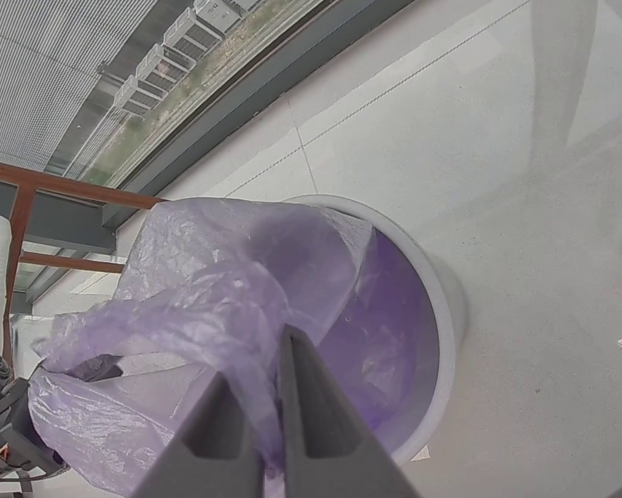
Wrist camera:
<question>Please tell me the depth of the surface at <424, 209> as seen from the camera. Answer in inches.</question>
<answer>16.6</answer>
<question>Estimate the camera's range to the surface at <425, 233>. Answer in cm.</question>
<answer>41.9</answer>
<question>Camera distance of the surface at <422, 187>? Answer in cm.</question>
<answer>42.4</answer>
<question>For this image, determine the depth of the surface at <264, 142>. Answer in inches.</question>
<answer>23.4</answer>
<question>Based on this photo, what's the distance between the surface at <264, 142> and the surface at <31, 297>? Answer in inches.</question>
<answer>73.3</answer>
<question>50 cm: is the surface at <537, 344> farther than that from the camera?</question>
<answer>No.</answer>
